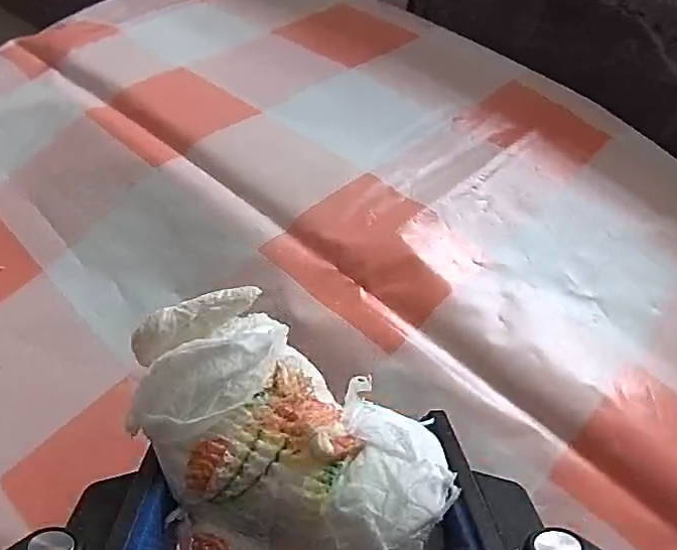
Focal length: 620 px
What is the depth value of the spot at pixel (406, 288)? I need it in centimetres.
Approx. 19.5 centimetres.

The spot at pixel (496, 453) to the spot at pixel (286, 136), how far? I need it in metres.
Approx. 0.147 metres.

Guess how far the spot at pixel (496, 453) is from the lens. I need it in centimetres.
Approx. 16.4 centimetres.

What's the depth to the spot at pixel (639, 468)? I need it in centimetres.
Approx. 15.9 centimetres.

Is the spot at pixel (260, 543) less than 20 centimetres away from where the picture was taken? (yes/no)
Yes.

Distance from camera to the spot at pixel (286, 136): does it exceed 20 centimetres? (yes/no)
Yes.

